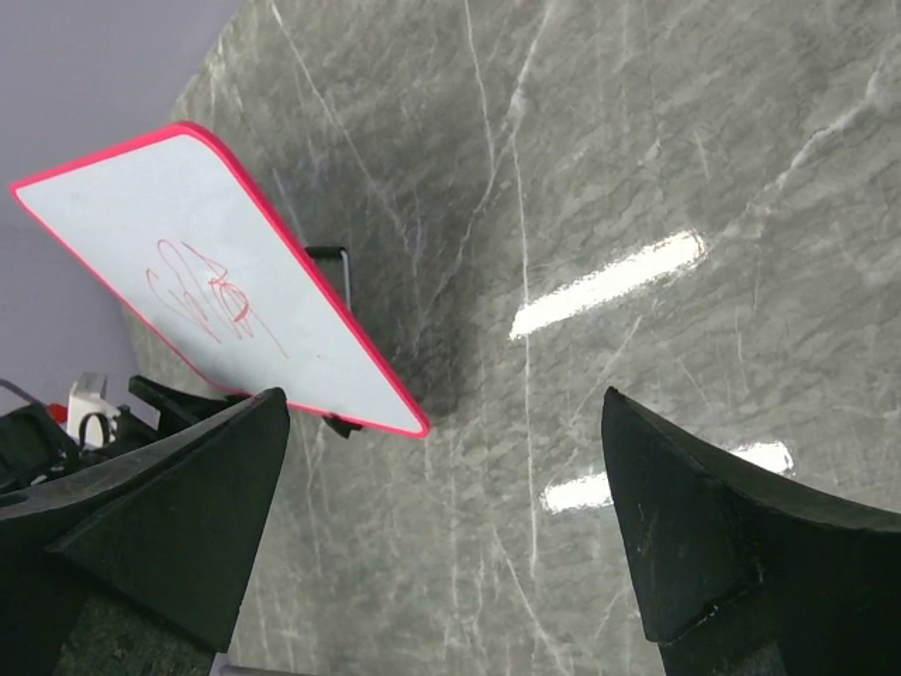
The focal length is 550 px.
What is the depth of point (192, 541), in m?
0.098
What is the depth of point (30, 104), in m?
0.595
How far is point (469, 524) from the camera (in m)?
0.467
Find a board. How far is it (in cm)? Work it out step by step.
Location: (211, 268)
Opposite edges: (98, 152), (391, 430)
Size in pixels = sqrt((391 - 98)^2 + (430 - 152)^2) = 404 px
True size ≈ 28.8 cm
Depth = focal length * true size / size in pixels = 550 * 28.8 / 404 = 39.2 cm
